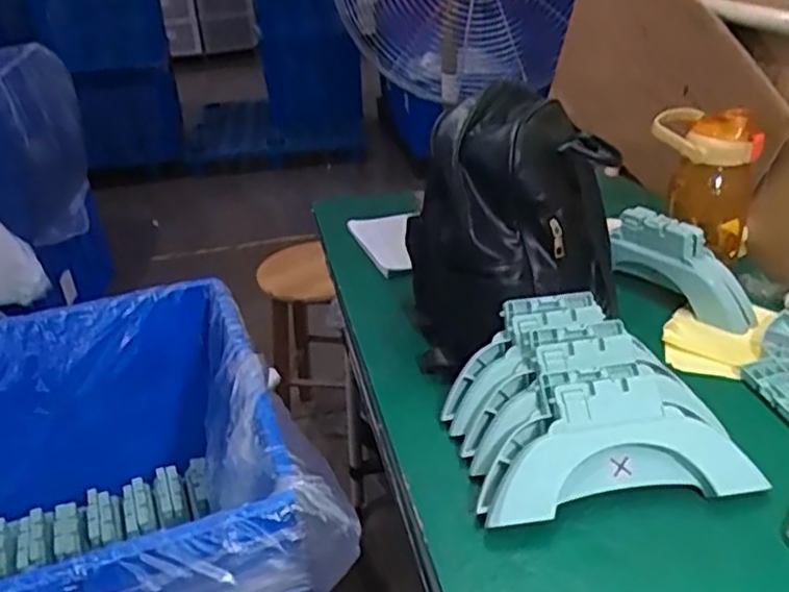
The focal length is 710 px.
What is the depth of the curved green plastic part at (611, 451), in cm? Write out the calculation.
Edges: (484, 521), (770, 482)
Actual span ≈ 27.0 cm
Span in the image = sqrt((770 - 484)^2 + (521 - 482)^2) = 289 px
Distance = focal length * actual span / span in the image = 710 * 27.0 / 289 = 66.3 cm
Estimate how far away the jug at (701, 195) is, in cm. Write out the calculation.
Edges: (726, 109), (726, 263)
Actual span ≈ 20.4 cm
Span in the image = 263 - 109 = 154 px
Distance = focal length * actual span / span in the image = 710 * 20.4 / 154 = 94.1 cm
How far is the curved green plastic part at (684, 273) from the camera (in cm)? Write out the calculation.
Edges: (607, 220), (752, 305)
Actual span ≈ 21.8 cm
Span in the image = sqrt((752 - 607)^2 + (305 - 220)^2) = 168 px
Distance = focal length * actual span / span in the image = 710 * 21.8 / 168 = 92.1 cm
